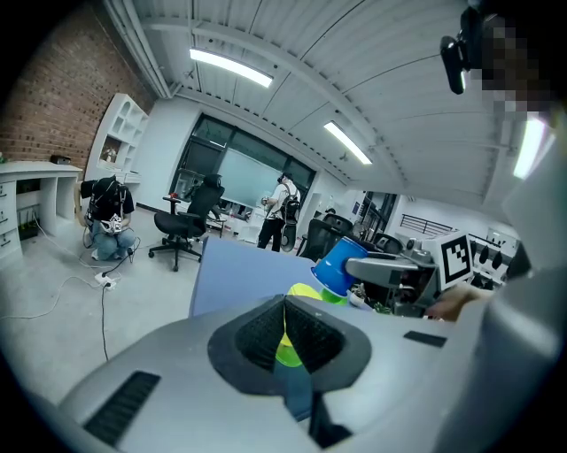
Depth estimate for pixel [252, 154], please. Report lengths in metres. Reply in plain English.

Pixel [252, 154] appears at a camera distance of 3.248 metres.

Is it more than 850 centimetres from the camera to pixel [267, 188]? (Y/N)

N

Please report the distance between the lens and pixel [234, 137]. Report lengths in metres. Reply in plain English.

Pixel [234, 137] sits 2.951 metres from the camera.

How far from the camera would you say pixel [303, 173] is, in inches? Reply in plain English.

From where the picture was taken, pixel [303, 173] is about 154.5 inches away.

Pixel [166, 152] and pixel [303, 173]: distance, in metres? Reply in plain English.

The estimated distance from pixel [303, 173] to pixel [166, 152] is 3.633 metres.

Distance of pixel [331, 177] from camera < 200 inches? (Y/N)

Y

